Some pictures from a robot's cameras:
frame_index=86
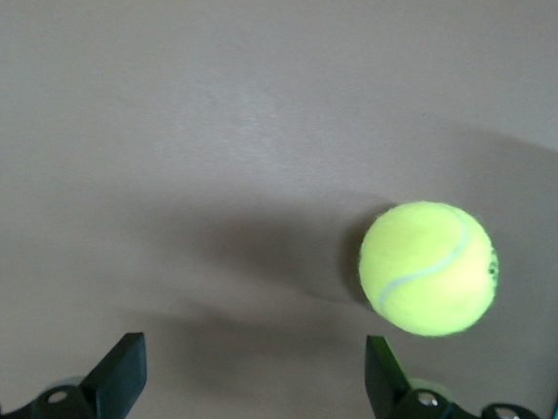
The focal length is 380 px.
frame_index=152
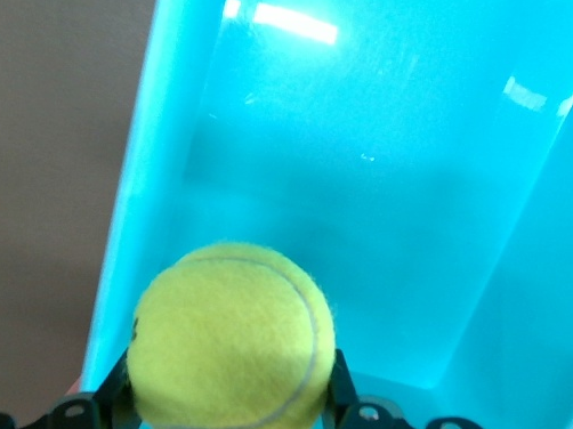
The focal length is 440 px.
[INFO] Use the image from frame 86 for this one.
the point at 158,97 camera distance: 21.4 cm
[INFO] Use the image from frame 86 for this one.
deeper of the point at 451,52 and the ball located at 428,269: The point at 451,52
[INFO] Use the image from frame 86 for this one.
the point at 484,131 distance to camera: 22.1 cm
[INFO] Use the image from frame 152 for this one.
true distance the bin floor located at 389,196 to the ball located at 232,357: 18.8 cm
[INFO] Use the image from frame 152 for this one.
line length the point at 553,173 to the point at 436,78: 9.4 cm
